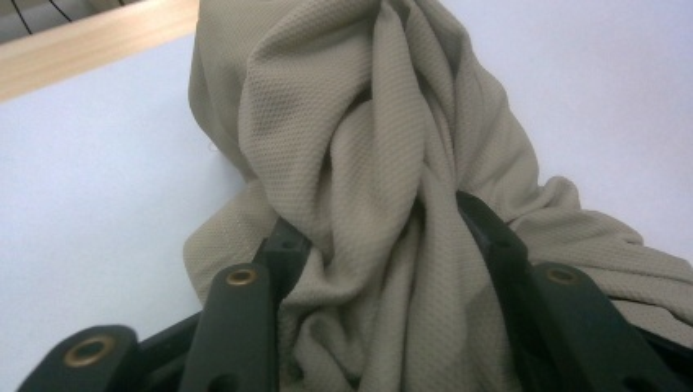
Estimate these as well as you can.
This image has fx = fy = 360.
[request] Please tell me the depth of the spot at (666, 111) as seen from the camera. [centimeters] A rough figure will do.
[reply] Roughly 20 cm from the viewpoint.
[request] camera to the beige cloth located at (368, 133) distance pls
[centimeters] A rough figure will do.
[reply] That's 8 cm.
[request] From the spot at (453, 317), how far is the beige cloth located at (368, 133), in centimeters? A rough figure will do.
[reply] Best guess: 4 cm.
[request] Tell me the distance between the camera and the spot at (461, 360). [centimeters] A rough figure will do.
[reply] Depth: 7 cm.
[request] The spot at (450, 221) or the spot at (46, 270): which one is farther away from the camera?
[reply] The spot at (46, 270), it's more distant.
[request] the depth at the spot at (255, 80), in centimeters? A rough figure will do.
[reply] Its depth is about 8 cm.
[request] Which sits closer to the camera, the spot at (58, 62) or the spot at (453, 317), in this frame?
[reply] The spot at (453, 317) is nearer.
